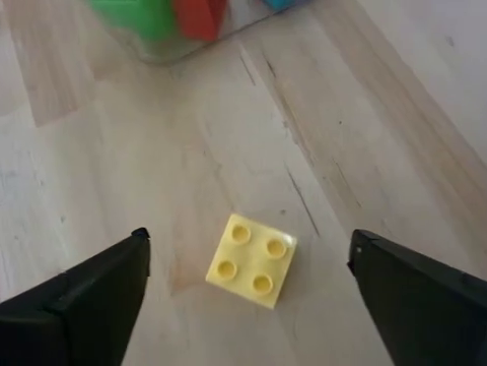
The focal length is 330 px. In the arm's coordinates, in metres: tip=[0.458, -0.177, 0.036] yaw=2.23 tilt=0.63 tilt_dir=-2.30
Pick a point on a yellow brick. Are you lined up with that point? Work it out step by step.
Yellow brick: pixel (253, 258)
Where the gripper would land if lowered straight down: (257, 250)
Offset right in the image ≈ -0.002 m
Offset up in the image ≈ -0.004 m
Image right, in the arm's axes = (cos(yaw), sin(yaw)) = (cos(2.23), sin(2.23)) = (-0.612, 0.790)
Image up, in the arm's axes = (-sin(yaw), cos(yaw)) = (-0.790, -0.612)
Move = offset right × image right + offset up × image up = -0.002 × (-0.612, 0.790) + (-0.004) × (-0.790, -0.612) = (0.004, 0.001) m
New position = tip + move = (0.458, -0.177) + (0.004, 0.001) = (0.462, -0.176) m
Length of the move = √(0.004² + 0.001²) = 0.004 m
Lined up (within 0.02 m)? 0.004 < 0.02, so yes
